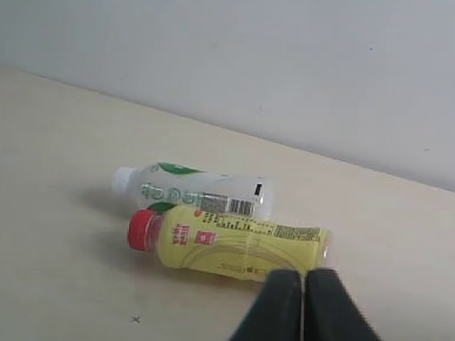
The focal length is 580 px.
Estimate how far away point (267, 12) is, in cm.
77.1
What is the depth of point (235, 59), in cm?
82.6
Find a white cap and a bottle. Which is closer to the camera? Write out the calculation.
White cap: at (122, 176), depth ~ 64.5 cm
Bottle: at (235, 246), depth ~ 53.9 cm
Depths: 53.9 < 64.5
Answer: bottle
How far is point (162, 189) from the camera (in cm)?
62.1
